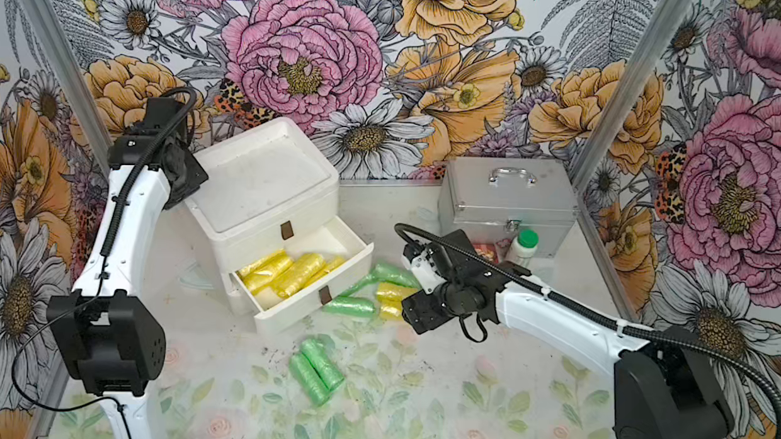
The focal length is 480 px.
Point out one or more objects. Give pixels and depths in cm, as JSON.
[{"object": "white middle drawer", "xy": [270, 288], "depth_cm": 91.9}, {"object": "white drawer cabinet", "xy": [278, 186], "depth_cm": 89.4}, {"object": "silver metal case", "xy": [478, 206], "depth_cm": 100.2}, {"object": "white bottle green cap", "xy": [524, 245], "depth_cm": 100.0}]
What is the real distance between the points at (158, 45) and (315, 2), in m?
0.34
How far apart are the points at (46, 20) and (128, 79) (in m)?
0.18
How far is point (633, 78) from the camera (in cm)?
102.7
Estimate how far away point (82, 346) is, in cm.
51.1
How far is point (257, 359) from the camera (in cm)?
93.4
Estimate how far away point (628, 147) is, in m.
1.08
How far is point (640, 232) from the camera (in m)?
1.04
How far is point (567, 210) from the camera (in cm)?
100.3
